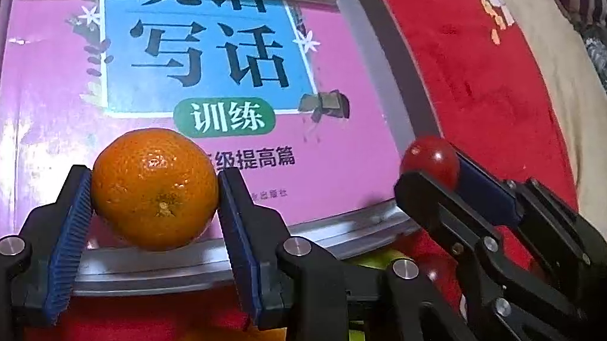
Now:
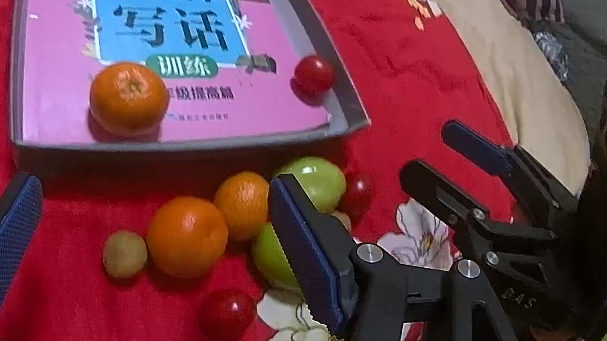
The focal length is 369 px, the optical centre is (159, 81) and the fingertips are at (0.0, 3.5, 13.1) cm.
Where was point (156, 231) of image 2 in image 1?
out of view
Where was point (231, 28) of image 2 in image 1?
[293, 52]
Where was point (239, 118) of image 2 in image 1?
[302, 194]
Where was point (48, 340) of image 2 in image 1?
out of view
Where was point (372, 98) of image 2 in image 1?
[453, 140]
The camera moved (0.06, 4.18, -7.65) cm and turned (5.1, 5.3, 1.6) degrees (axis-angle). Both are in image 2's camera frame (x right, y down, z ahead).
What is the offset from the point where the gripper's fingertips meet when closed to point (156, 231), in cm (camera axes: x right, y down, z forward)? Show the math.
In image 1: out of view, so can't triangulate
Estimated depth ≈ 16.5 cm
Right of the camera ≈ -0.1 cm
Down from the camera ≈ 7.1 cm
Offset = (right, down, depth) - fingertips = (-0.1, 7.1, 16.5) - (0.0, 3.5, 13.1) = (-0.1, 3.6, 3.4) cm
Between the fingers? no
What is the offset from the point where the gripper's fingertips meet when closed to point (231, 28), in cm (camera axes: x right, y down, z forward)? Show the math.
In image 1: (293, 52)
Lens distortion: small
With the camera's turn undone = (293, 52) rotated by (-5.1, -5.3, -1.6) degrees = (255, 82)
Parallax in y = 82 - 28 = 54 px
Pixels from centre = 82 - 81 = 1 px
Depth = (focal length * move down - pixels from centre * move ahead) / parallax = (369 * 4.18 - 1 * (-7.65)) / 54 = (1542.42 - (-7.65)) / 54 = 1550.07 / 54 = 28.7 cm
Right of the camera = (x - centre x) * depth / focal length = (231 - 159) * 28.7 / 369 = 5.6 cm
Down from the camera = (y - centre y) * depth / focal length = (28 - 81) * 28.7 / 369 = -4.1 cm
Offset = (right, down, depth) - fingertips = (5.6, -4.1, 28.7) - (0.0, 3.5, 13.1) = (5.6, -7.6, 15.6) cm
Between the fingers? no
